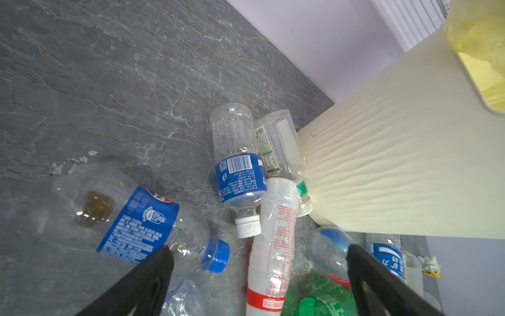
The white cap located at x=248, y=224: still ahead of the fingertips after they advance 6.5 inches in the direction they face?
no

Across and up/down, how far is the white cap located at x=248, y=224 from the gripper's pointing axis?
left by 0.3 inches, down by 3.0 inches

